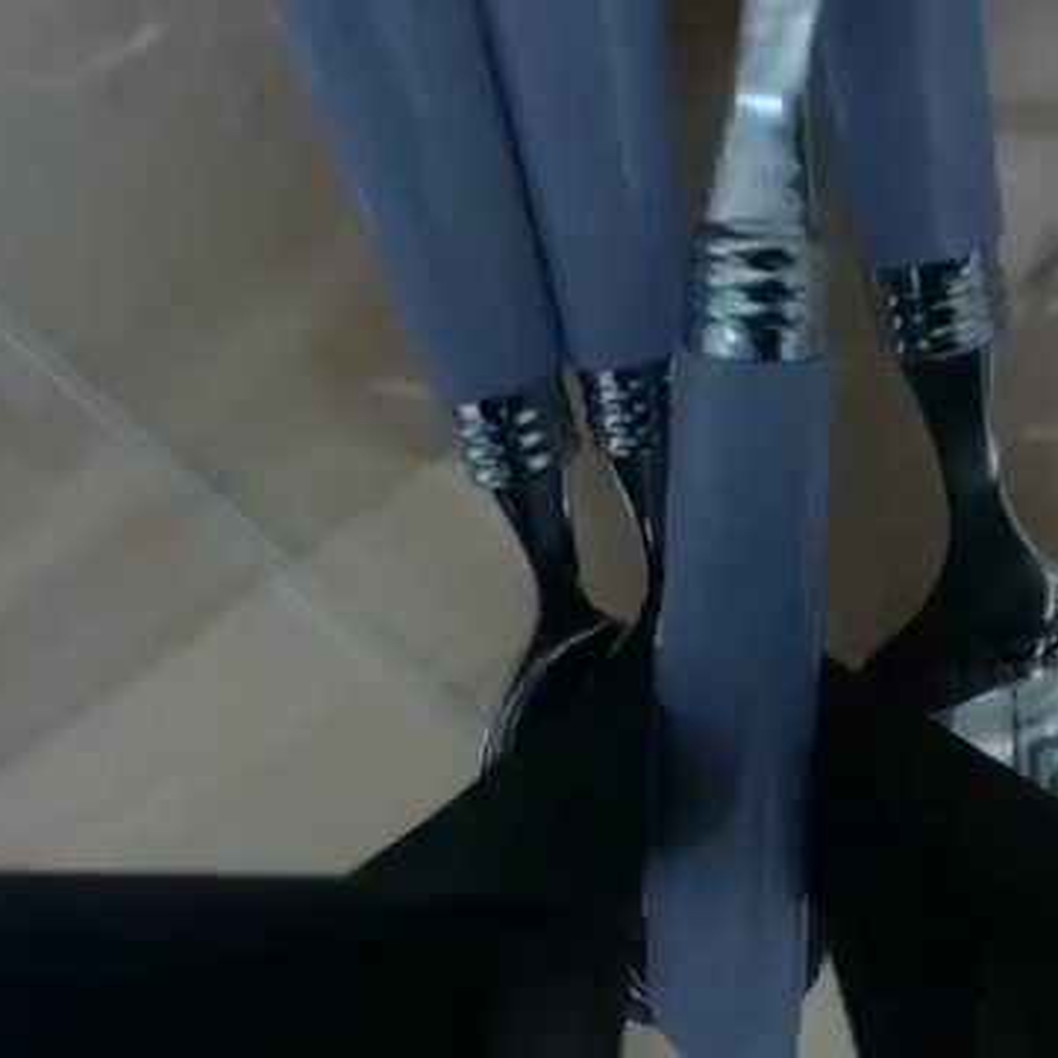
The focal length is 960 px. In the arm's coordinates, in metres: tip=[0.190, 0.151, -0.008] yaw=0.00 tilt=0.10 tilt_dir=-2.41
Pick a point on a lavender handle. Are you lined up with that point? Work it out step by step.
Lavender handle: pixel (395, 54)
Spot straight below the gripper: (735, 704)
Gap right in the picture ≈ -0.028 m
Gap up in the picture ≈ 0.067 m
Picture right, in the arm's axes = (cos(yaw), sin(yaw)) = (cos(0.00), sin(0.00)) = (1.000, 0.000)
Picture up, in the arm's axes = (-sin(yaw), cos(yaw)) = (0.000, 1.000)
Move = gap right × picture right + gap up × picture up = -0.028 × (1.000, 0.000) + 0.067 × (0.000, 1.000) = (-0.028, 0.067) m
Target = tip + move = (0.190, 0.151) + (-0.028, 0.067) = (0.162, 0.218) m
Distance to move = √((-0.028)² + 0.067²) = 0.073 m
Lined up (within 0.02 m)? 0.073 ≥ 0.02, so no
